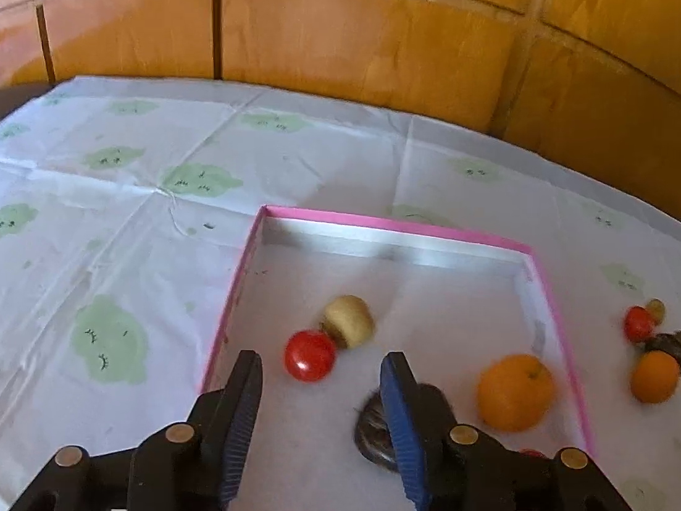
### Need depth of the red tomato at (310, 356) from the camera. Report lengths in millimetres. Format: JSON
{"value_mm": 172}

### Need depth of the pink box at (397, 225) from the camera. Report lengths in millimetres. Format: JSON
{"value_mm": 236}

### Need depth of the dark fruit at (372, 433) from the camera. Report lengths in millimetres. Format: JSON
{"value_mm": 148}

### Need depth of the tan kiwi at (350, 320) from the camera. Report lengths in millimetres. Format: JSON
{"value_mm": 186}

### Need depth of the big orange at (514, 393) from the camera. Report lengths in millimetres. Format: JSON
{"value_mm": 156}

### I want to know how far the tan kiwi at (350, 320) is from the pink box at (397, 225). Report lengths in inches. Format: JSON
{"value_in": 3.1}

